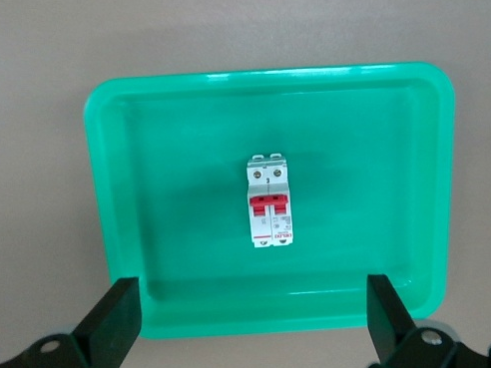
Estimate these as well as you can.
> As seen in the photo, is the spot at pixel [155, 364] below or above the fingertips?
below
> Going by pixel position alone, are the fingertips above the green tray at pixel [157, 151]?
no
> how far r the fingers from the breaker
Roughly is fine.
~15 centimetres
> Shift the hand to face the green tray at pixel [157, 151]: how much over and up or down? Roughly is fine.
11 centimetres to the left, 3 centimetres up
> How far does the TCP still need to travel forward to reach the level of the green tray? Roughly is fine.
~22 centimetres
